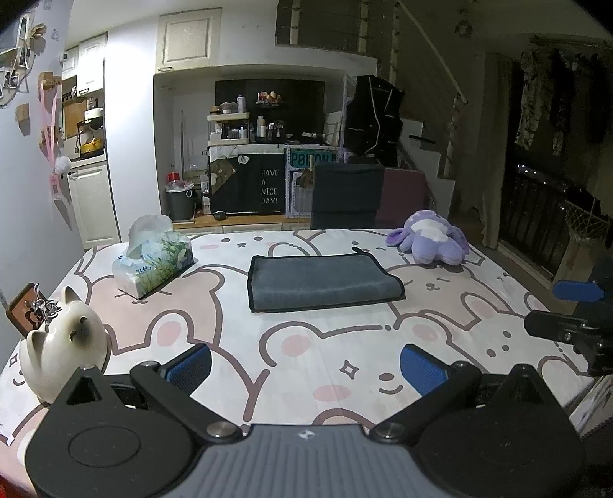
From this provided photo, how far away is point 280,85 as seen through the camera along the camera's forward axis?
2079 millimetres

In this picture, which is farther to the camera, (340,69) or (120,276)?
(340,69)

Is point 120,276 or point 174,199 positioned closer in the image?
point 120,276

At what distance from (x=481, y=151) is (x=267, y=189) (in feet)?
7.952

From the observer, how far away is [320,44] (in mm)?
1613

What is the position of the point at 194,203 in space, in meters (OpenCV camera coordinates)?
(-0.950, -0.651, 2.263)

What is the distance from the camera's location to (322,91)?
2.166 m

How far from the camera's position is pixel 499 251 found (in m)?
2.660

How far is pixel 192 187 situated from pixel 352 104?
4.740ft

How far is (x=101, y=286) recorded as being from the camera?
535 millimetres

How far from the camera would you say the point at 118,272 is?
495 mm

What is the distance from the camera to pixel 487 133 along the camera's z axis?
239.0 centimetres

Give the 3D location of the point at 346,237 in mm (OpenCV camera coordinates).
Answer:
(117, -121, 806)

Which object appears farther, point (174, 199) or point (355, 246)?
point (174, 199)

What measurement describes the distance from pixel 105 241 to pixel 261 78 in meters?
2.004

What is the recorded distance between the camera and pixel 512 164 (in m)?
2.352

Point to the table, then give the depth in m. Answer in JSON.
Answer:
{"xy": [238, 345], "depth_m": 0.432}

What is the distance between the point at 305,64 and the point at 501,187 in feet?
7.706
